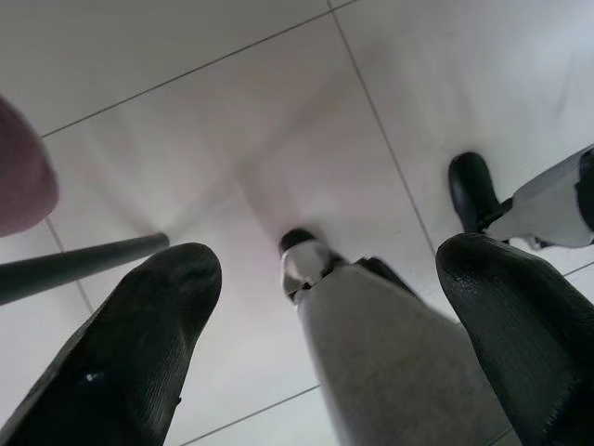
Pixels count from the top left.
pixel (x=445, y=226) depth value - 64.5 centimetres
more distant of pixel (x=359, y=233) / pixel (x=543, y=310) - pixel (x=359, y=233)
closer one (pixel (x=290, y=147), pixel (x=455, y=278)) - pixel (x=455, y=278)
